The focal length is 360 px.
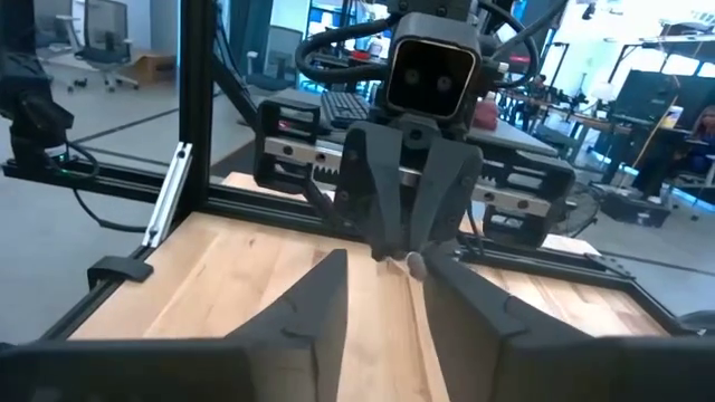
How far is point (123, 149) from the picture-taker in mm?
2710

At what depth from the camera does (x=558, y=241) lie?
2.288 feet

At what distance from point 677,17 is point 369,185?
219.07 inches

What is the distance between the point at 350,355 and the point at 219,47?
0.41 metres

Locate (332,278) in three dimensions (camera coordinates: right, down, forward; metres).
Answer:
(-0.005, 0.017, 0.082)

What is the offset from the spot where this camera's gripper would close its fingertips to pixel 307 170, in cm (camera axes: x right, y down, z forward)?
(-3.9, -3.9, 11.5)

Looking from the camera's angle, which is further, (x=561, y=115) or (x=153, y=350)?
(x=561, y=115)

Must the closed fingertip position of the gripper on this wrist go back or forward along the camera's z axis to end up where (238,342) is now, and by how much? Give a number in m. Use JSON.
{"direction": "back", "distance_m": 0.073}

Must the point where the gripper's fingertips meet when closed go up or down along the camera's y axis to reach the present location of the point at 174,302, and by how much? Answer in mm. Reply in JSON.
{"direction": "down", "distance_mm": 86}

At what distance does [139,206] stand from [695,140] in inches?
194.30

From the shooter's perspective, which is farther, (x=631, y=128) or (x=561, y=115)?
(x=561, y=115)

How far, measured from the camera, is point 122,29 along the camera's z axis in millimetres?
3918

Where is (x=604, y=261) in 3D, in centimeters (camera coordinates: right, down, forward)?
(45.0, 10.5, 64.7)

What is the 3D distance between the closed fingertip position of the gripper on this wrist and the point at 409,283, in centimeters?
40.5

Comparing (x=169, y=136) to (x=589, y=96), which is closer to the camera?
(x=169, y=136)

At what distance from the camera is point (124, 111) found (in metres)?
3.49

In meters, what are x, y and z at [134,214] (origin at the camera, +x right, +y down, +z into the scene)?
(-0.329, 0.018, 0.541)

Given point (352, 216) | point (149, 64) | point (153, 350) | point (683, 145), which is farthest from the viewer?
point (149, 64)

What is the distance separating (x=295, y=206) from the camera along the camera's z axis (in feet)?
1.96

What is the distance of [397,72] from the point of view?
206mm

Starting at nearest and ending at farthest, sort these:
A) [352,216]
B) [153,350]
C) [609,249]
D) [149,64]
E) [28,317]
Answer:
[153,350], [352,216], [28,317], [609,249], [149,64]

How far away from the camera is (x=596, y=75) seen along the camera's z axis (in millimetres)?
4355

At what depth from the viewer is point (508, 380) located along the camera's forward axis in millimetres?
60

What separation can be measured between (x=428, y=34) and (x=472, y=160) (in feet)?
0.23

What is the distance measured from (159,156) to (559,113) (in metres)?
4.38

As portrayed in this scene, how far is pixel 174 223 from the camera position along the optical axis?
1.668ft
